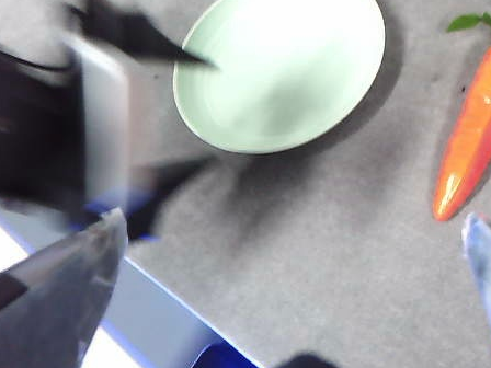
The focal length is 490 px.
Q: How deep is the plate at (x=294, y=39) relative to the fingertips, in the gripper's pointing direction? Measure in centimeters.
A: 35.8 centimetres.
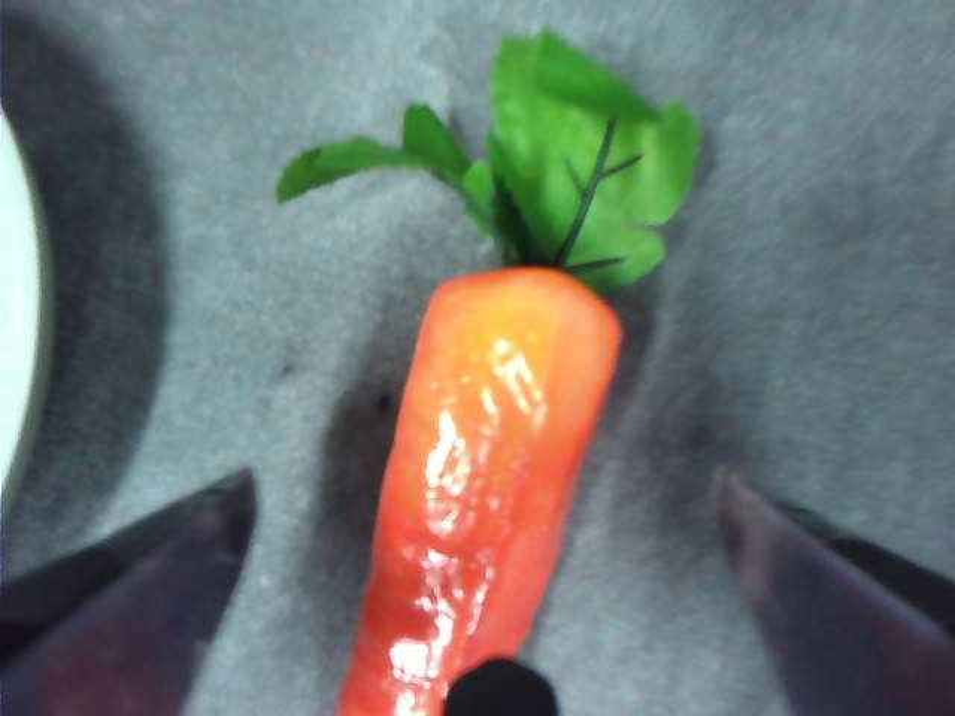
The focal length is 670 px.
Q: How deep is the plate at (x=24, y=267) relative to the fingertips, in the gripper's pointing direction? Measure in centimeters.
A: 2.4 centimetres.
